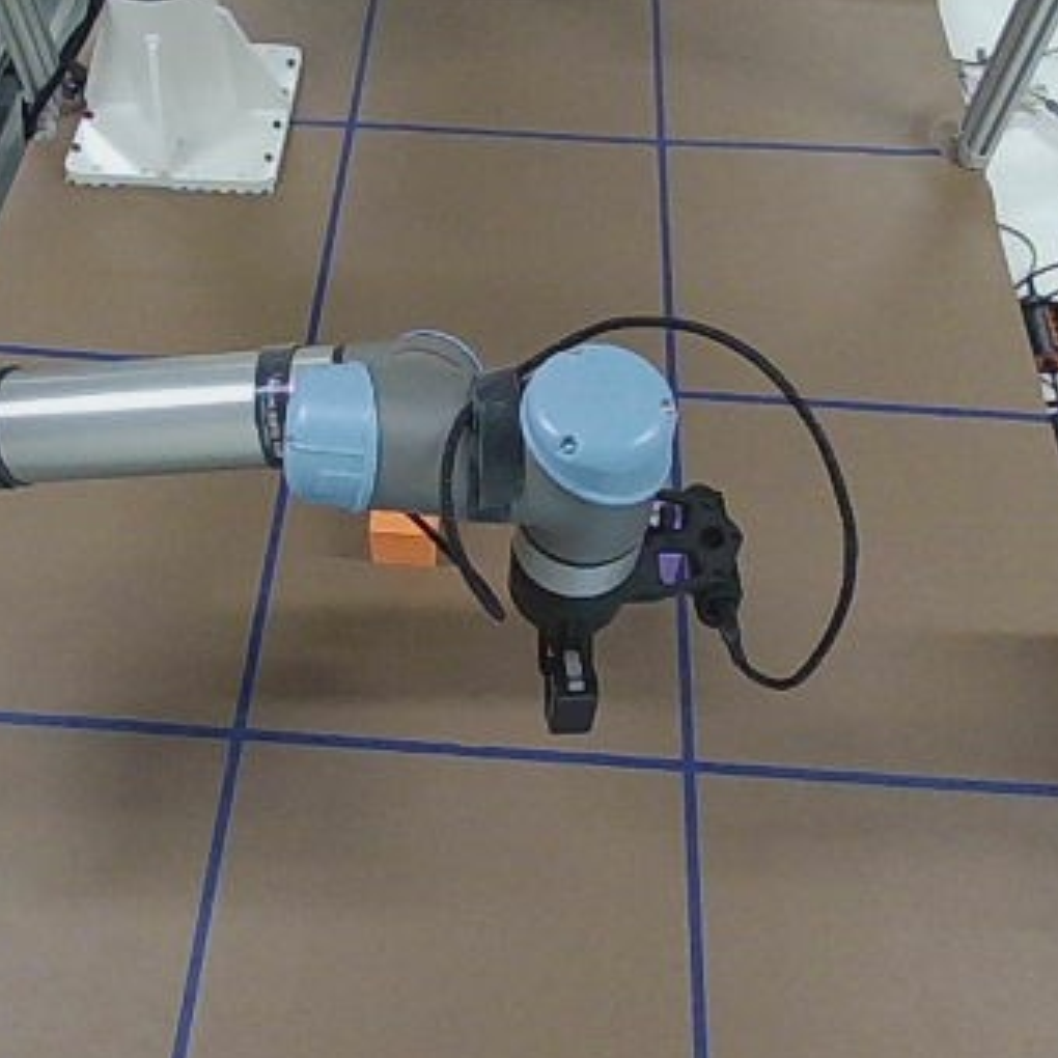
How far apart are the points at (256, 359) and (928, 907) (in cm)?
70.5
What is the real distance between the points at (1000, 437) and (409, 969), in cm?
79.0
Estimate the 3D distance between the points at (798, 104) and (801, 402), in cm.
49.1
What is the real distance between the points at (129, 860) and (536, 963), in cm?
34.5
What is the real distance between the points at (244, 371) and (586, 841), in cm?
52.3
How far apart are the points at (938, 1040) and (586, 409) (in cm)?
66.5
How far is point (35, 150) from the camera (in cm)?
143.7
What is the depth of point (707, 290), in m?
1.32
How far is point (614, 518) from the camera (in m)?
0.57
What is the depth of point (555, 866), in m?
0.96
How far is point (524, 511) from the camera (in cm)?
57.4
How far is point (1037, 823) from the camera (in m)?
0.97
